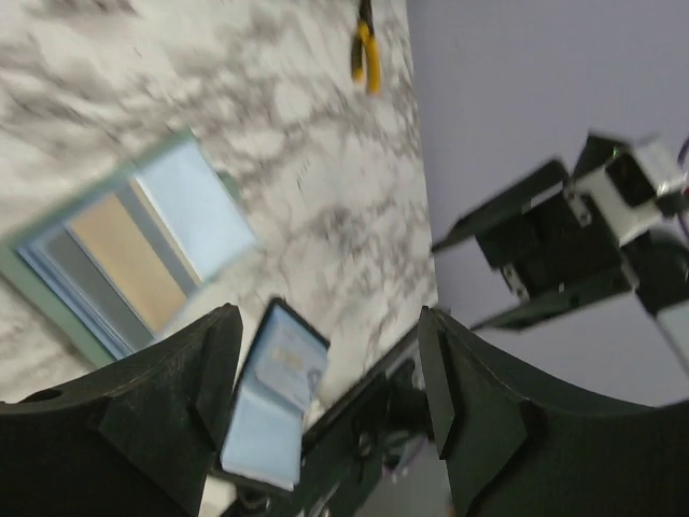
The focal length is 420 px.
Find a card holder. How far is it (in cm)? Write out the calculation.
Position in the image: (275, 388)
Opposite edges: (255, 481), (296, 313)
Size in the image = √((296 − 255)² + (481 − 313)²) = 173 px
True size ≈ 15.0 cm
Distance from the camera = focal length × true size / size in the image = 420 × 15.0 / 173 = 36.4 cm
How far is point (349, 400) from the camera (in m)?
0.516
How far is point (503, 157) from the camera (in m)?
0.735
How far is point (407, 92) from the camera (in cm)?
71.2
